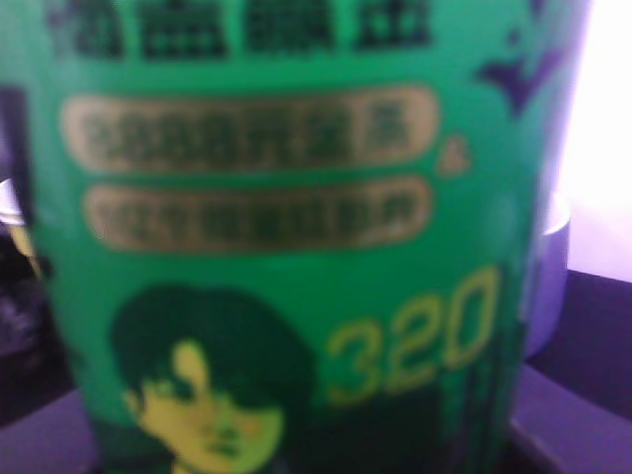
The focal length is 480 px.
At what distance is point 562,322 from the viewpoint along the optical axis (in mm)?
320

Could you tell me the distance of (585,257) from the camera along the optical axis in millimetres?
374
